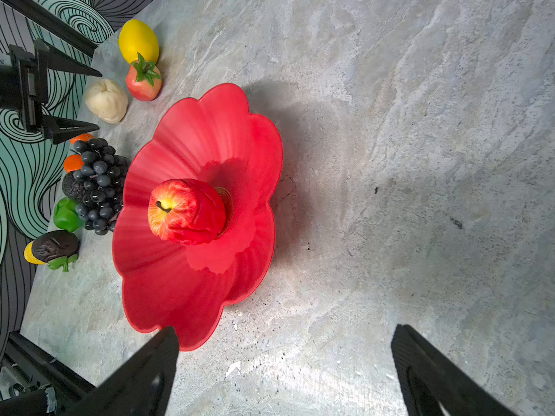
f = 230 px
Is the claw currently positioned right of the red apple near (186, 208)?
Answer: Yes
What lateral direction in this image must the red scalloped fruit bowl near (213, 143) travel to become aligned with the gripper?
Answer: Right
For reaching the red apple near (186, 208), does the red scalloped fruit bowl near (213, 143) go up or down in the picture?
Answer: Down
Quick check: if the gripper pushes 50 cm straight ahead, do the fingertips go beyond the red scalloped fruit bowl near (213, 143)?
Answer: Yes
